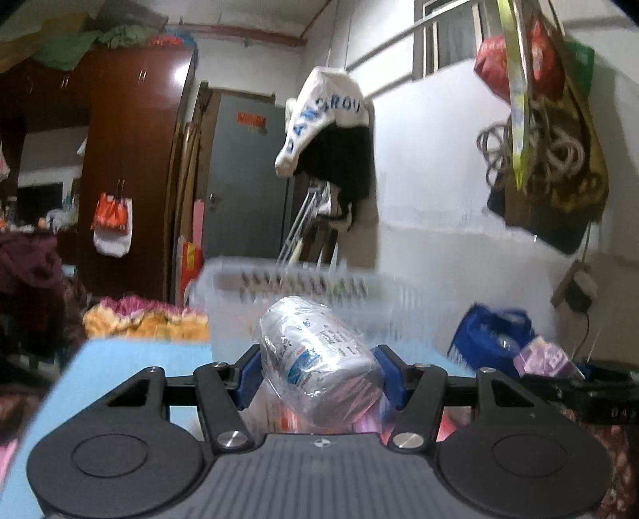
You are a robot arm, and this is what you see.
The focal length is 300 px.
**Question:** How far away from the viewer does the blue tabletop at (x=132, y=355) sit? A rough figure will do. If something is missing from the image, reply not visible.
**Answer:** ~34 centimeters

